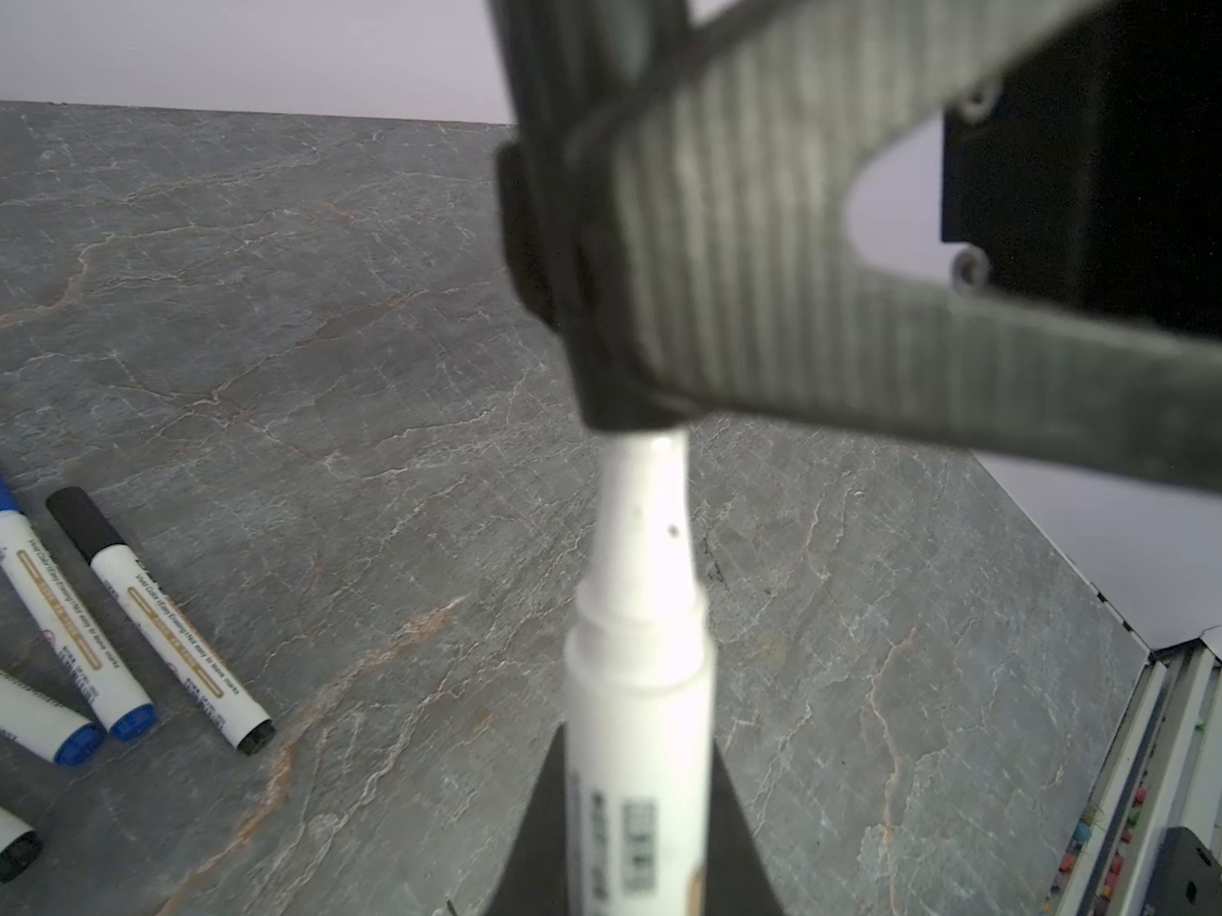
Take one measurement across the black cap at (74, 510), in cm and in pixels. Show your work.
Physical size ~ 3.3 cm
Edges: (58, 489), (103, 549)
Size in pixels = sqrt((103 - 58)**2 + (549 - 489)**2) = 75 px
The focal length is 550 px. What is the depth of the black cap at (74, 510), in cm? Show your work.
Distance = focal length * physical size / size in pixels = 550 * 3.3 / 75 = 24.2 cm
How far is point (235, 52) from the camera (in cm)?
39.7
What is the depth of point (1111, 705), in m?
0.422
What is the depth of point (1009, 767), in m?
0.356
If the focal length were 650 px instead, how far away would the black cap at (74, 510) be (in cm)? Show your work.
Distance = focal length * physical size / size in pixels = 650 * 3.3 / 75 = 28.6 cm
